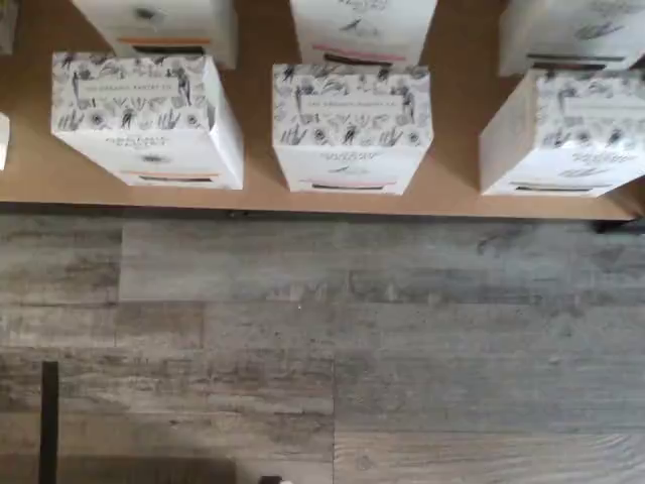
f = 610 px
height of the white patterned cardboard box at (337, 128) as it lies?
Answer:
0.187 metres
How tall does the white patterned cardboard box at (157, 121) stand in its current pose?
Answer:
0.191 metres
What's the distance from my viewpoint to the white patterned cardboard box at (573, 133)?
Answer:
0.455 metres
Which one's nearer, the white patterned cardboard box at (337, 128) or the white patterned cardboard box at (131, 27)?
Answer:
the white patterned cardboard box at (337, 128)
